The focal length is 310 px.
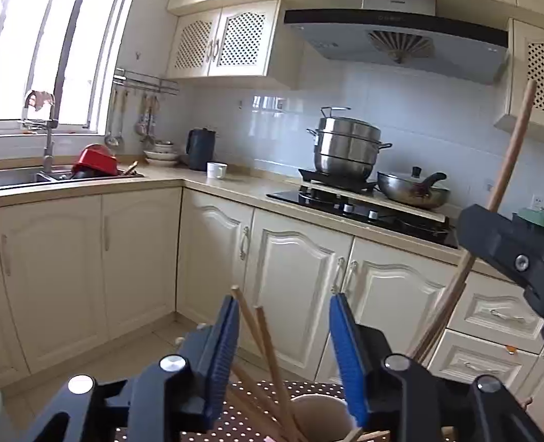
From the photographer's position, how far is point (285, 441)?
0.580 feet

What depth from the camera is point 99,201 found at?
1.044 meters

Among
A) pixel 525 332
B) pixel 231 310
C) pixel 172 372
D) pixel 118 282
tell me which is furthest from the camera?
pixel 118 282

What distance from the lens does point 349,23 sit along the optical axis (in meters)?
1.012

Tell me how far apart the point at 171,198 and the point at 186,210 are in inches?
3.77

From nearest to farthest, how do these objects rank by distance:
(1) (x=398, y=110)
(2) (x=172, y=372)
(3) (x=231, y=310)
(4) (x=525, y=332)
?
(2) (x=172, y=372) < (3) (x=231, y=310) < (4) (x=525, y=332) < (1) (x=398, y=110)

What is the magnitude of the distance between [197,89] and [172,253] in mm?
1224

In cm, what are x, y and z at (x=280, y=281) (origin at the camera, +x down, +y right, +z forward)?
(24.3, 3.3, 123.6)

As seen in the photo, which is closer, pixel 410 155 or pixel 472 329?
pixel 472 329

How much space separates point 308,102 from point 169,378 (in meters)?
1.771

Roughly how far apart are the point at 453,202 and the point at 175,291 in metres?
1.487

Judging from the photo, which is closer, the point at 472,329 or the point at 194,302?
the point at 472,329

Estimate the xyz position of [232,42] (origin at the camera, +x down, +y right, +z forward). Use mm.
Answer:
(-971, -221, 1500)

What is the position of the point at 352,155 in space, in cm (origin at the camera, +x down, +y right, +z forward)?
(-27.3, 33.1, 124.3)

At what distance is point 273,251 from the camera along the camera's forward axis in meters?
1.230

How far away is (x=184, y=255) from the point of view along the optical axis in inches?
58.71

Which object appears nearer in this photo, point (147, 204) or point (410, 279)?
point (410, 279)

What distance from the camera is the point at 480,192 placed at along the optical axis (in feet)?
4.166

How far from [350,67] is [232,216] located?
3.372 feet

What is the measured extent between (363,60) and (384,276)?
3.703ft

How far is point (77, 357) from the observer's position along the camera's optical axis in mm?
1055

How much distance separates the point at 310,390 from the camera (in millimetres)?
380

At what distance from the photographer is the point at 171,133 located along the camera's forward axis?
195.2 cm
